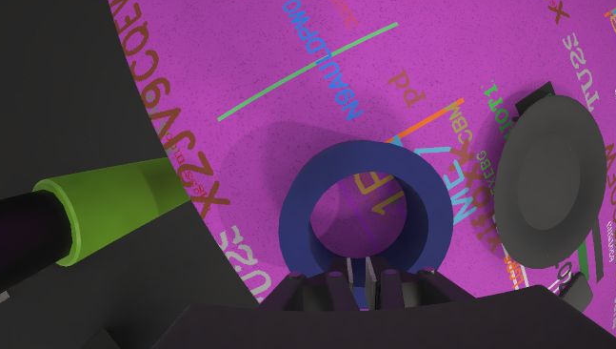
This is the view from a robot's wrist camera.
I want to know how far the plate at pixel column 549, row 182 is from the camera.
20.8 cm
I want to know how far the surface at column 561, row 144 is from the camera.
20.3 cm
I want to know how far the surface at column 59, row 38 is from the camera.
108.5 cm
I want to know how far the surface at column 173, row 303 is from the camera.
124.1 cm
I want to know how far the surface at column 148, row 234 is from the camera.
119.6 cm
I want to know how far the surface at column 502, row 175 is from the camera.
19.7 cm
